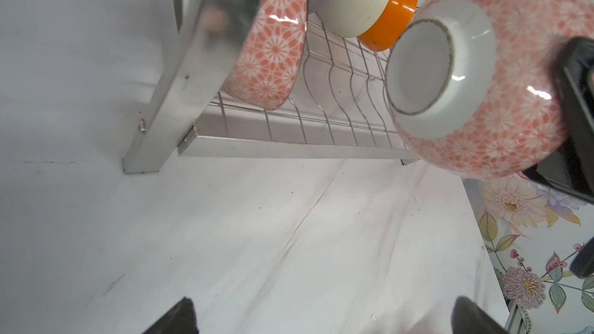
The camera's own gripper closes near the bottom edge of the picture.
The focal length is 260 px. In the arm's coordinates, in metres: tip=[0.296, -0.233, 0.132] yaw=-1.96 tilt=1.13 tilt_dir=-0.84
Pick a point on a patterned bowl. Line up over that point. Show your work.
Patterned bowl: pixel (470, 84)
Spot straight below the gripper: (196, 315)
Error right in the picture ≈ 0.047 m
Error up in the picture ≈ 0.093 m
Picture right, in the arm's axes = (cos(yaw), sin(yaw)) = (cos(-1.96), sin(-1.96)) = (-0.379, -0.925)
Picture up, in the arm's axes = (-sin(yaw), cos(yaw)) = (0.925, -0.379)
Move = error right · picture right + error up · picture up = 0.047 · (-0.379, -0.925) + 0.093 · (0.925, -0.379) = (0.068, -0.079) m
Goal = tip + move = (0.296, -0.233) + (0.068, -0.079) = (0.364, -0.312) m
Distance to move = √(0.068² + (-0.079)²) = 0.104 m
Lined up before moving (within 0.02 m)? 0.104 ≥ 0.02, so no
